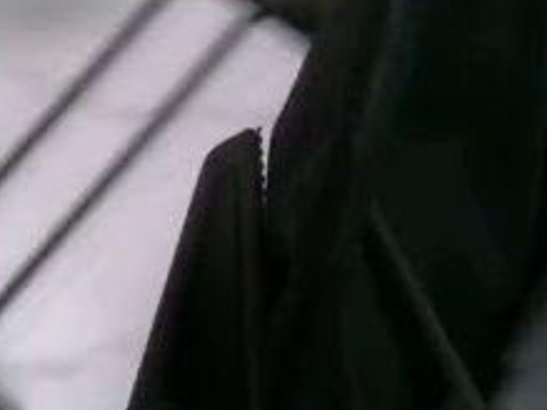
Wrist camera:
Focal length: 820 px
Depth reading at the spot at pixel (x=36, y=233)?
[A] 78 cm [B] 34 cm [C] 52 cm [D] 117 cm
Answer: [D] 117 cm
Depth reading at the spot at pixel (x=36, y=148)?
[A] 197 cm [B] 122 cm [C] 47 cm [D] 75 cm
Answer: [B] 122 cm
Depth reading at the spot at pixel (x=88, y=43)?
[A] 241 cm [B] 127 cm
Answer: [B] 127 cm
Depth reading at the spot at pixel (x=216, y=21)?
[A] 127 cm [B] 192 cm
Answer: [A] 127 cm
